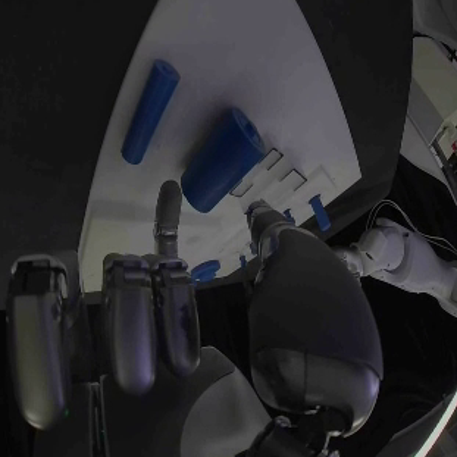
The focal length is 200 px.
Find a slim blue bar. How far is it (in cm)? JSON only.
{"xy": [162, 80], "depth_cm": 8.0}
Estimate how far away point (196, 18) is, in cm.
7.0
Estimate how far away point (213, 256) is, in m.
0.36
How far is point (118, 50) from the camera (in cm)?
7.2
